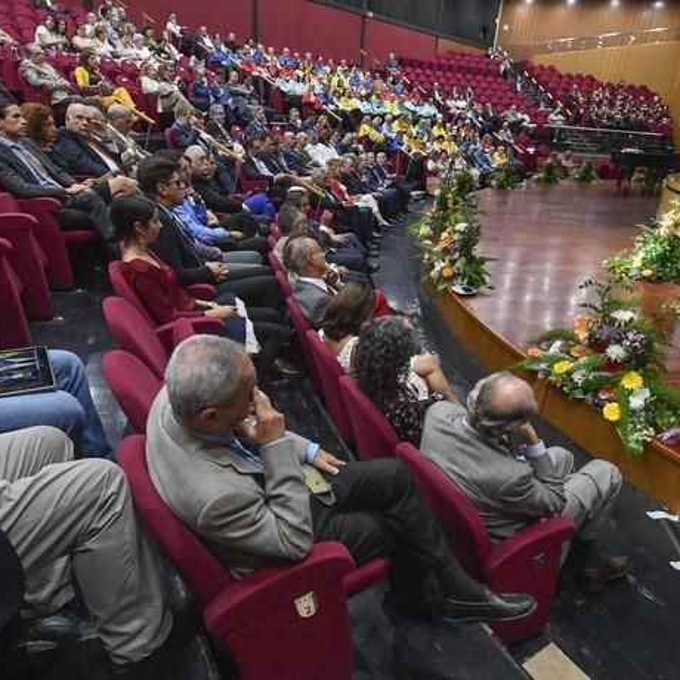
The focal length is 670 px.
Query: How far from the camera would you say the black shoe at (488,608) is?
Result: Roughly 213 centimetres
Query: Can you estimate how wide the bald man seated at (294,490) actually is?
Result: Roughly 40 centimetres
Query: What distance separates the red upholstered seat back at (170,527) from the camera?
Result: Roughly 167 centimetres
Query: Would the black shoe at (488,608) make it through a 8 centimetres-wide passage?
Result: No
Query: I'm about to grab the flower arrangement on stage at (618,365). How wide is it?
Result: Roughly 84 centimetres
Query: Let me know the depth of the bald man seated at (294,490).
Result: Roughly 176 centimetres
Query: In the real world, how long is the black shoe at (488,608)?
Result: Roughly 31 centimetres
